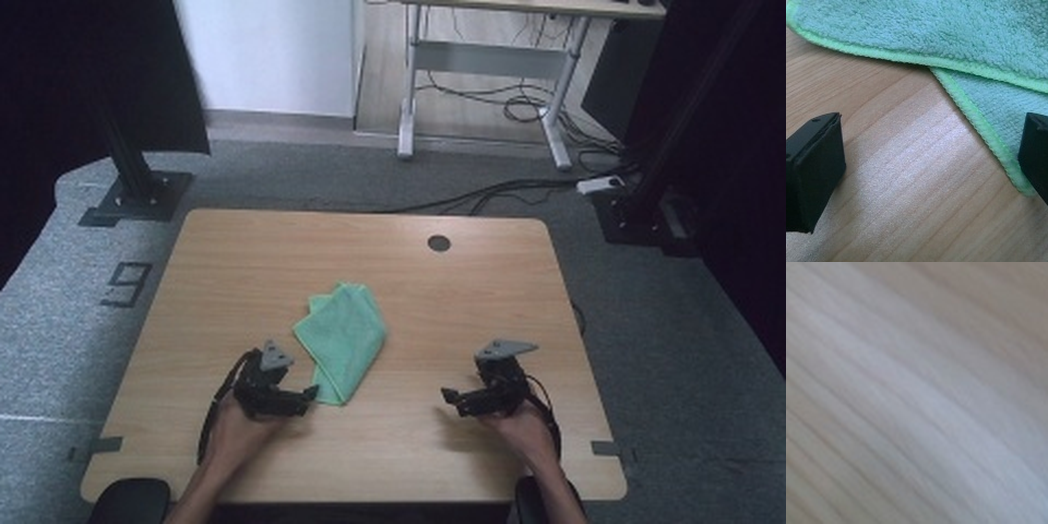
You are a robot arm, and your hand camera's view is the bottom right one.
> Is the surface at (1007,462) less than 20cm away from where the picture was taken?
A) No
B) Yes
B) Yes
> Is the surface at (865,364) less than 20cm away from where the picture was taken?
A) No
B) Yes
B) Yes
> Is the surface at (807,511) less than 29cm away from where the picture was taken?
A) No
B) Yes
B) Yes
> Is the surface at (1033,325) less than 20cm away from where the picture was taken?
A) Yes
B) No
A) Yes
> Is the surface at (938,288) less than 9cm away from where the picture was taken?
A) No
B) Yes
A) No
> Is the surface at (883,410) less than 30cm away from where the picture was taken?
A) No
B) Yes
B) Yes
